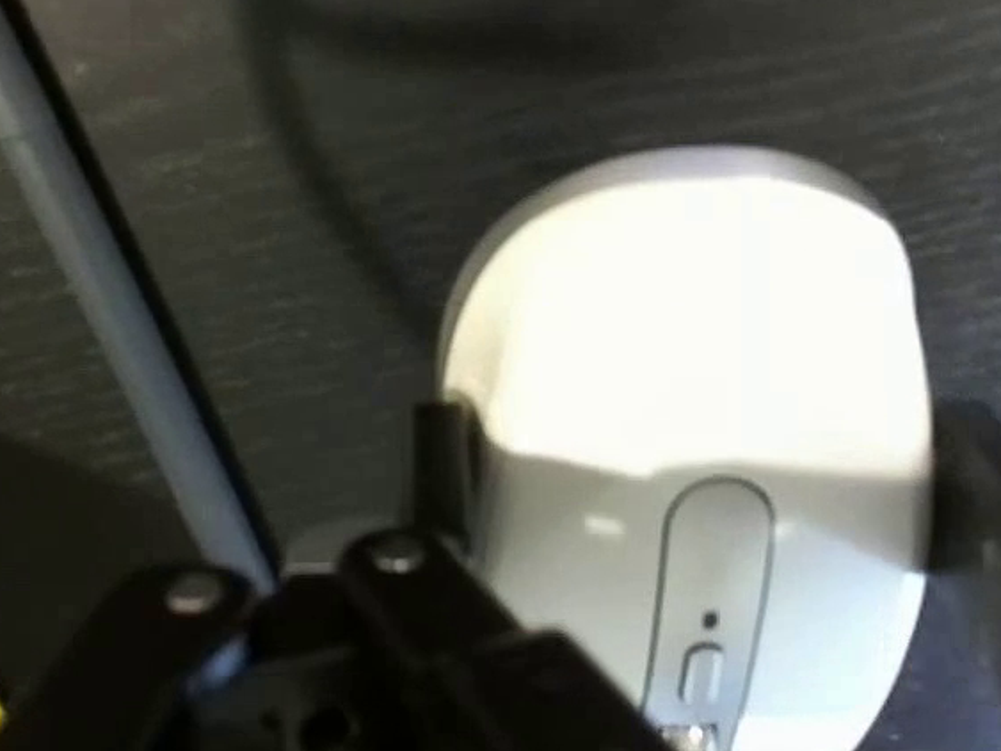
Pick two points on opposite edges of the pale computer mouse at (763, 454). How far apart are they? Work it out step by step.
Real size ≈ 5.2 cm
Edge pixels: (482, 454), (930, 454)
Size in the image = 930 - 482 = 448 px
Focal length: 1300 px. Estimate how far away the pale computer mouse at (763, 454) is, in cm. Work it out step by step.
Distance = focal length × real size / size in the image = 1300 × 5.2 / 448 = 15.1 cm
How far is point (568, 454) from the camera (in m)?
0.148
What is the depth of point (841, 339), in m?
0.146
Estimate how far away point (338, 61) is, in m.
0.174
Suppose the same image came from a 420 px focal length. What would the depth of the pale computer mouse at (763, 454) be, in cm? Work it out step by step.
Distance = focal length × real size / size in the image = 420 × 5.2 / 448 = 4.9 cm
